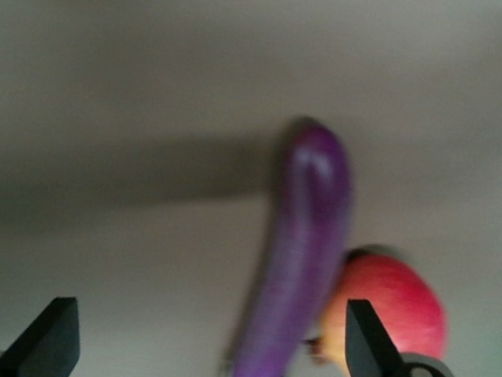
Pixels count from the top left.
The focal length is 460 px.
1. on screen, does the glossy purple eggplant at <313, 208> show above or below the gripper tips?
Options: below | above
above
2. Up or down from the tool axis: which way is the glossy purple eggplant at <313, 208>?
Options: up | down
up
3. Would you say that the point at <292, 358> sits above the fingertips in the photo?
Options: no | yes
no
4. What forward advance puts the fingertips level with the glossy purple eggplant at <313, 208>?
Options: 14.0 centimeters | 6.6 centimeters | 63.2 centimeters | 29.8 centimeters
6.6 centimeters
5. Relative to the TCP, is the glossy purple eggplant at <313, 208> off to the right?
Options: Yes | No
Yes
